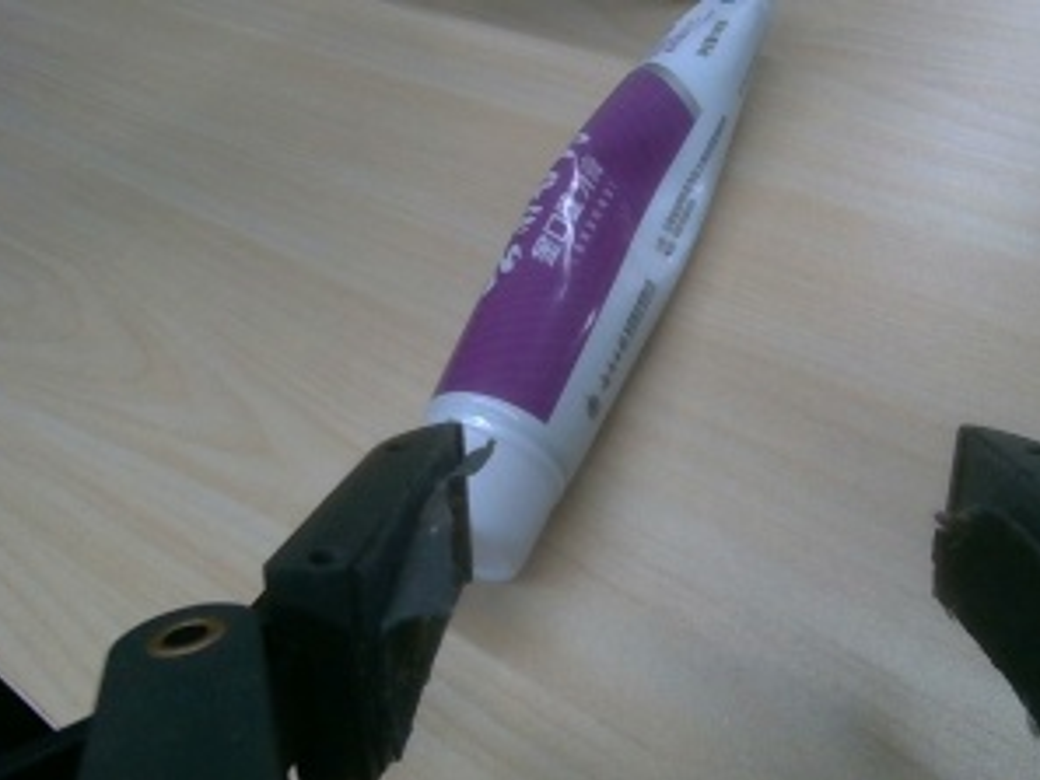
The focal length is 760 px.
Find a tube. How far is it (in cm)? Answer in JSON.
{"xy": [597, 250], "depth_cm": 16.0}
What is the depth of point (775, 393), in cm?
16.6
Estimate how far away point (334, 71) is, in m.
0.26
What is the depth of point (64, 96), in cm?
27.0
